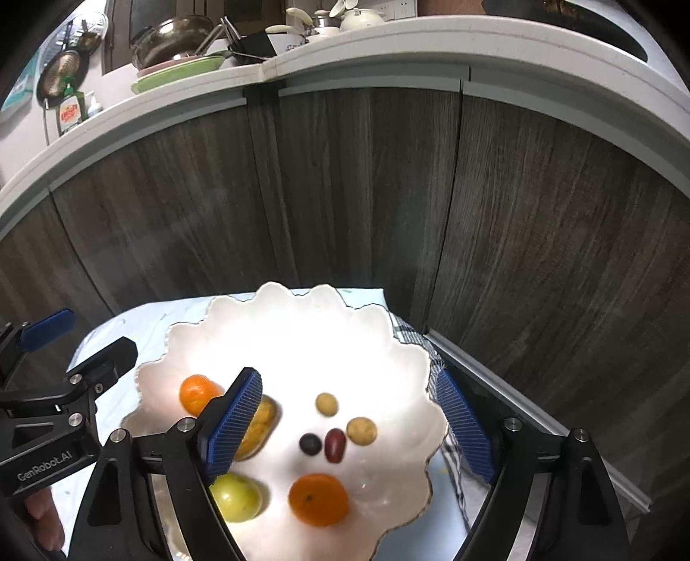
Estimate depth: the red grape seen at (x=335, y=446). 202 mm
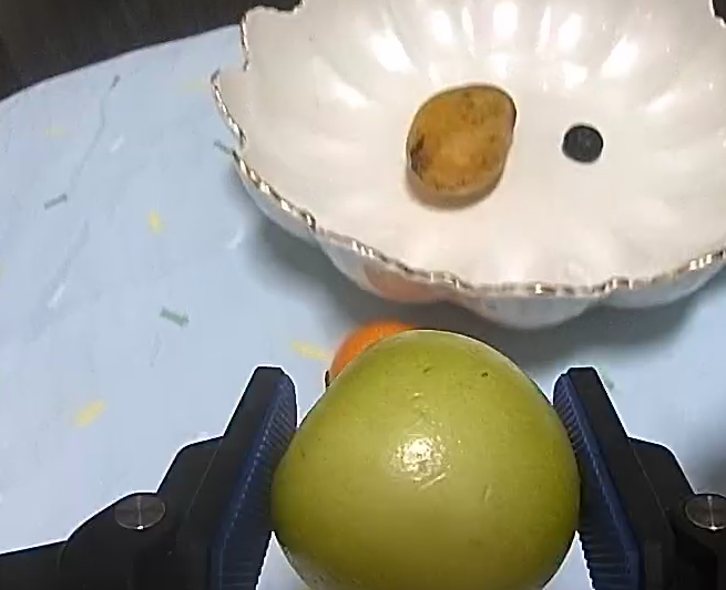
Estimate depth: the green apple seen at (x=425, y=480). 87 mm
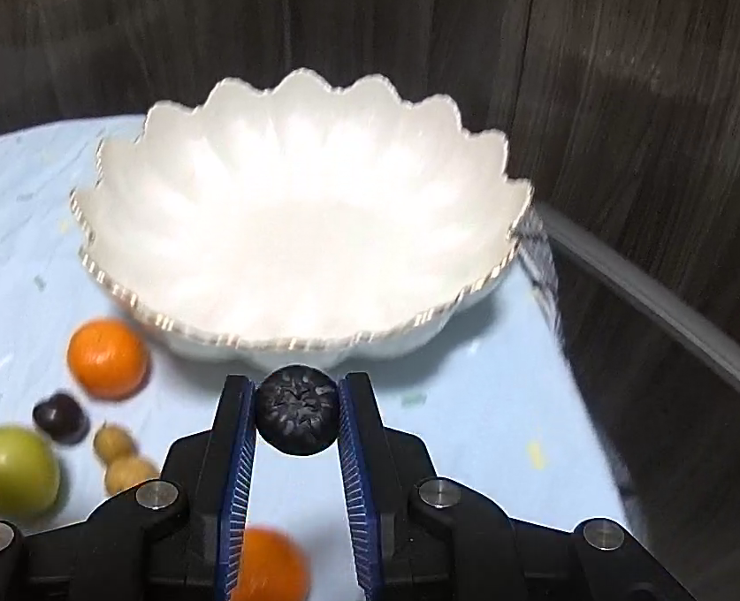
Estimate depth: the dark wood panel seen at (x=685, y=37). 310 mm
